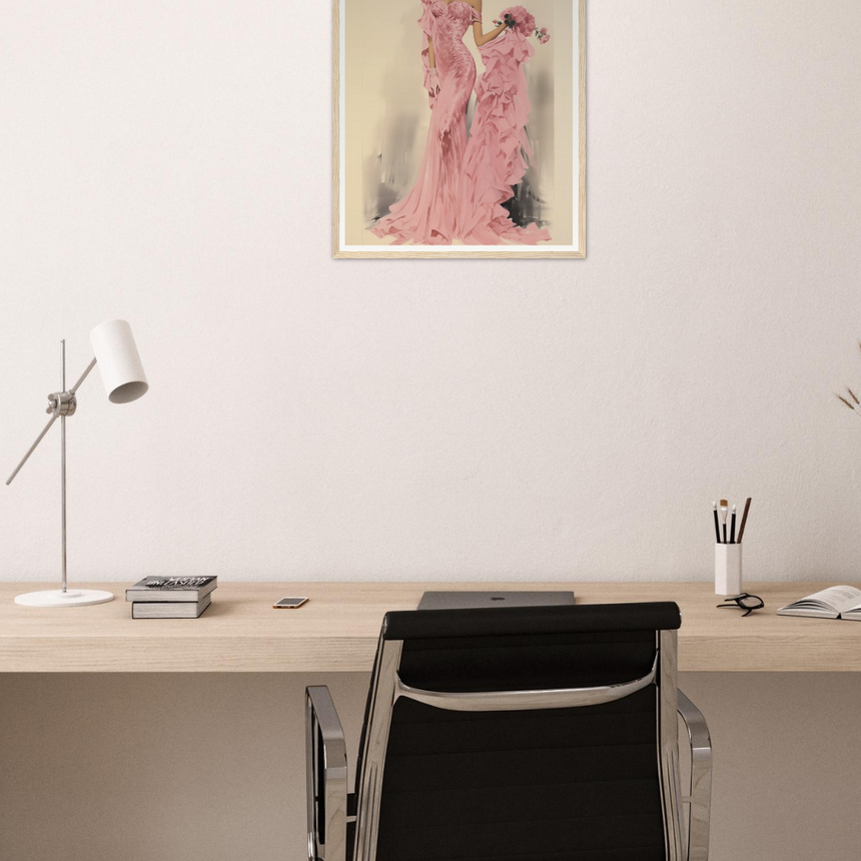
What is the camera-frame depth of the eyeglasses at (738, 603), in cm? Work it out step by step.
Edges: (717, 609), (764, 603)
Physical size parallel to the image plane ≈ 9.6 cm
Size in pixels = √((764 − 717)² + (609 − 603)²) = 47 px
Focal length ≈ 1330 px
Distance from the camera = focal length × physical size / size in pixels = 1330 × 9.6 / 47 = 271.7 cm
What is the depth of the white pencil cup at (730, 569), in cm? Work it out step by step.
Edges: (728, 542), (728, 597)
Physical size parallel to the image plane ≈ 11.2 cm
Size in pixels = 597 − 542 = 55 px
Distance from the camera = focal length × physical size / size in pixels = 1330 × 11.2 / 55 = 270.8 cm
